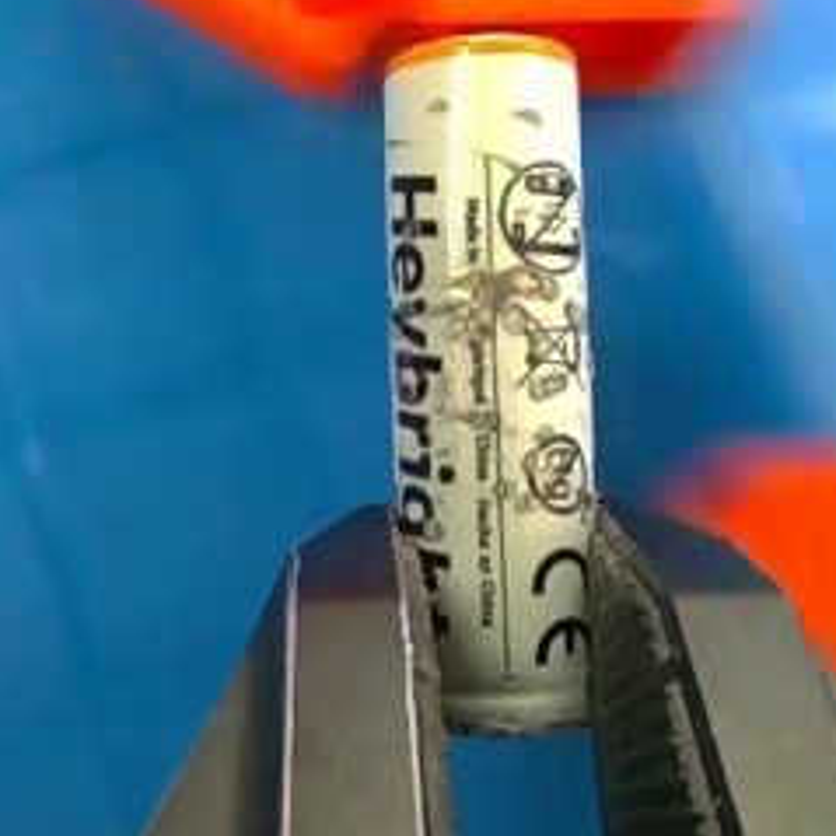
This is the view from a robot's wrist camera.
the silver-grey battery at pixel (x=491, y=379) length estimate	0.048 m
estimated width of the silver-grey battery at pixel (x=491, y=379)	0.014 m
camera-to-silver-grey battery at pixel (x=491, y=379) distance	0.093 m
